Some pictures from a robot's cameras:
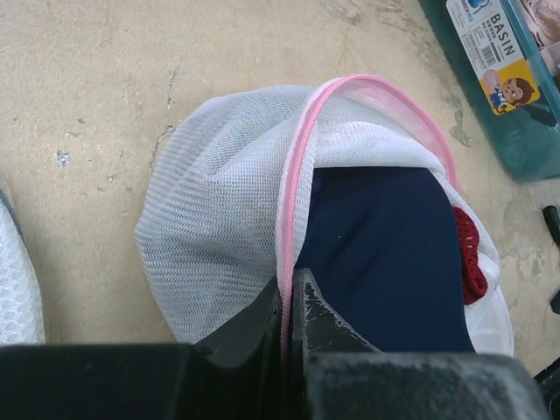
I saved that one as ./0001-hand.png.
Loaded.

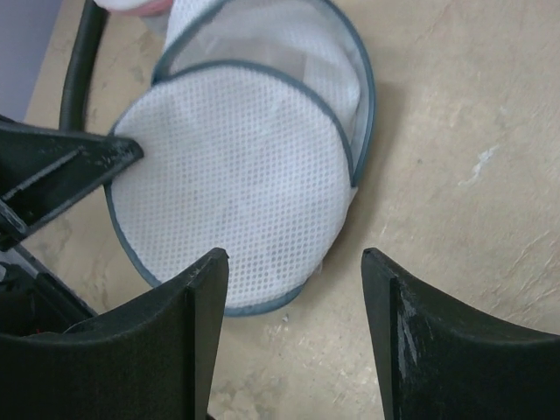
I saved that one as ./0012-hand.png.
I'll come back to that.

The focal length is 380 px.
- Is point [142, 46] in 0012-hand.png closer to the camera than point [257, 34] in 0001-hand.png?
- No.
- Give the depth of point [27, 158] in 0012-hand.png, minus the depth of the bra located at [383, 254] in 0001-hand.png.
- 2.3 in.
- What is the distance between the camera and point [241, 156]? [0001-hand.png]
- 5.9 in.
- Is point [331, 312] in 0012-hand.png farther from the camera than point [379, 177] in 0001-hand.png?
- Yes.
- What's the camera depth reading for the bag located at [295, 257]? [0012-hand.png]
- 9.3 in.
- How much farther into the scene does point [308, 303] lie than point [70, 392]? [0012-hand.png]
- 8.0 in.
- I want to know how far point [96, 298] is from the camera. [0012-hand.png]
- 16.2 in.
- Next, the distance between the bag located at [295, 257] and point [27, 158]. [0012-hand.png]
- 6.6 in.
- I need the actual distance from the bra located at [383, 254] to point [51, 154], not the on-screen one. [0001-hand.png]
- 6.4 in.
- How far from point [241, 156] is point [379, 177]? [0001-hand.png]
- 2.8 in.
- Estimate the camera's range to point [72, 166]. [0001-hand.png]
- 7.5 in.
